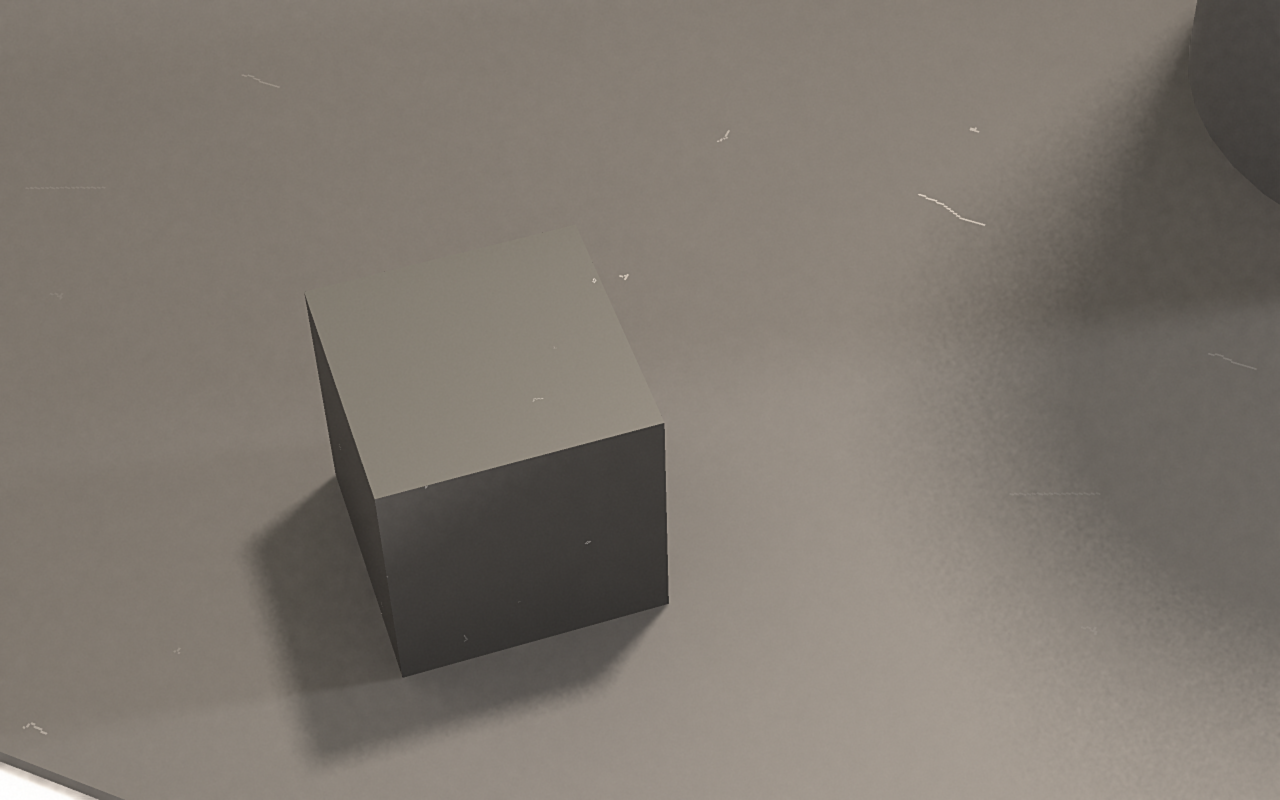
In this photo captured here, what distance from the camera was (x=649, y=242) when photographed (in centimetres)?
41.4

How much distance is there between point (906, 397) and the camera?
0.391 metres

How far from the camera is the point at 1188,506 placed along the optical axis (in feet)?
1.233

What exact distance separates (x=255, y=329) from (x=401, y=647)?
0.237 ft

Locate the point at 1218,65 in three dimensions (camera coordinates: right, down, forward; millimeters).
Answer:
(93, -54, 418)

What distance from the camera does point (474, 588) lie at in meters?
0.349

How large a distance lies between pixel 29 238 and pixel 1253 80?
0.197 m

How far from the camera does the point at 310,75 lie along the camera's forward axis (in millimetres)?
443

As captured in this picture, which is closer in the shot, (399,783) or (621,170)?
(399,783)

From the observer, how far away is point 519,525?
1.125ft

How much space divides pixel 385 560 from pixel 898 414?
0.090 m

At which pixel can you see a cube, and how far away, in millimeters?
[493, 448], 335 millimeters

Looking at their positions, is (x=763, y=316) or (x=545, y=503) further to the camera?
(x=763, y=316)

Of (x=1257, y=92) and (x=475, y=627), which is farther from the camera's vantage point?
(x=1257, y=92)

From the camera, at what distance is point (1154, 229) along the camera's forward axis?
414 millimetres

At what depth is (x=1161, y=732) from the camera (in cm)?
35.0

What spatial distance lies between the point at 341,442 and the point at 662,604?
51mm

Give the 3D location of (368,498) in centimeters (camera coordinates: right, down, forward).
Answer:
(-3.5, 1.3, 33.8)
